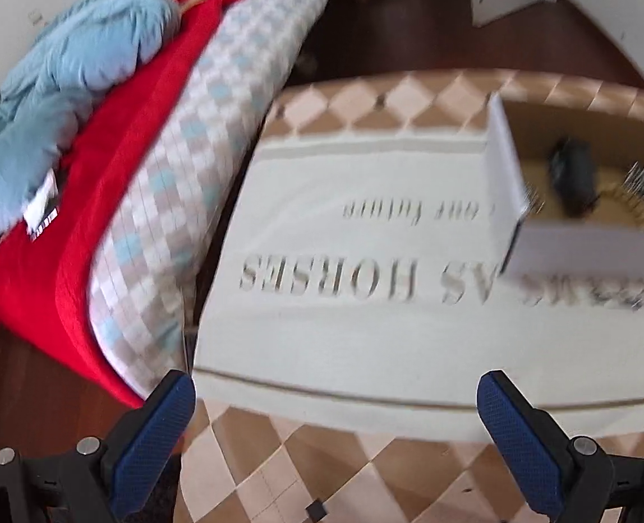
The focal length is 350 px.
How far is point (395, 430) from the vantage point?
197mm

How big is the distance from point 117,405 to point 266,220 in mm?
841

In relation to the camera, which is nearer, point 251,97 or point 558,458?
point 558,458

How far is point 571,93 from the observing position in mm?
291

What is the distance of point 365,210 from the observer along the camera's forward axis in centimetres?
28.5

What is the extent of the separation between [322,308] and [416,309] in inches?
2.70

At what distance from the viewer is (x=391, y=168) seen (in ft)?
0.985

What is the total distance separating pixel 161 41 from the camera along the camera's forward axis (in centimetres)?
51.4

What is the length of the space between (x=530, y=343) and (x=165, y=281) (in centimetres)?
33.7

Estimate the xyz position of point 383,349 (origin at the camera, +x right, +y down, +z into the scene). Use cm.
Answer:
(4.2, 6.0, 22.5)

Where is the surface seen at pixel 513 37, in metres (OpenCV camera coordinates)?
(0.821, -0.992, 1.099)

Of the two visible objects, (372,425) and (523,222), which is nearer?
(523,222)

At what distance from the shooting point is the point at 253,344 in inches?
9.99

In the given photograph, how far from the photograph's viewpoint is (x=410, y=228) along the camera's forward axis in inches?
10.43

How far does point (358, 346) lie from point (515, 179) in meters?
0.150

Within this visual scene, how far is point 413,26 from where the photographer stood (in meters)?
1.291

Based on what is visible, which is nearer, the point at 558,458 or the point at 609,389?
the point at 558,458

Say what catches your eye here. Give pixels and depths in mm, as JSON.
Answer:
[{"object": "bed", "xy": [197, 161], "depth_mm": 392}]
